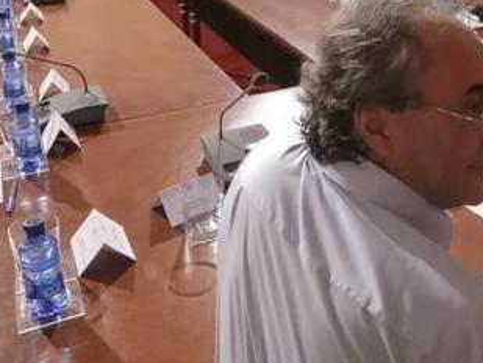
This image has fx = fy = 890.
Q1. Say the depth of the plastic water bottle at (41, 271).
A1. 1.50 m, roughly.

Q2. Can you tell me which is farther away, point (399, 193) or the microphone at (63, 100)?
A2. The microphone at (63, 100) is further away.

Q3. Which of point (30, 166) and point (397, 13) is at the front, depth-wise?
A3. Closer: point (397, 13)

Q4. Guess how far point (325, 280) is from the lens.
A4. Approximately 1.07 m.

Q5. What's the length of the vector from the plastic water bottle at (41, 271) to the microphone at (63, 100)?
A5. Just about 0.81 m.

